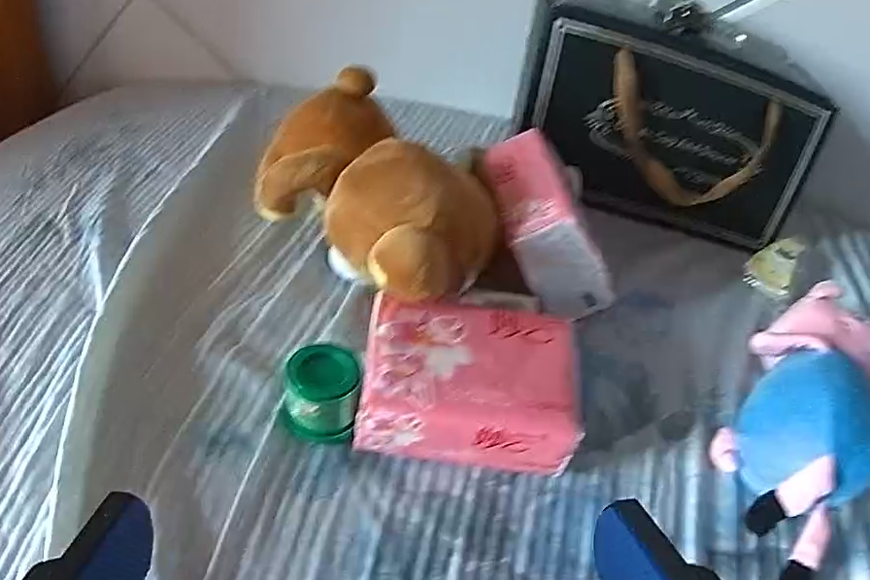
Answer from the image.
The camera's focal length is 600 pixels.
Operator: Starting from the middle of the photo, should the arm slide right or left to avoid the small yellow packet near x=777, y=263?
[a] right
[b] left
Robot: b
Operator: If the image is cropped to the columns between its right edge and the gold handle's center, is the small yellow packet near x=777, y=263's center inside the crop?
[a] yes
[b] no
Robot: a
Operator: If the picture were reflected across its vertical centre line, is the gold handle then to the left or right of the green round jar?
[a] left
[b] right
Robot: a
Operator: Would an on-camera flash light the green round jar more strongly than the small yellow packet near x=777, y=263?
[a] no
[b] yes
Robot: b
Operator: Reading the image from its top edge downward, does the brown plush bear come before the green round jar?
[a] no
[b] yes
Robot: b
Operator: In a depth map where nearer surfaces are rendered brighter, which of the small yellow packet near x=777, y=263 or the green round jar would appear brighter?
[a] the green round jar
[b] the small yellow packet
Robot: a
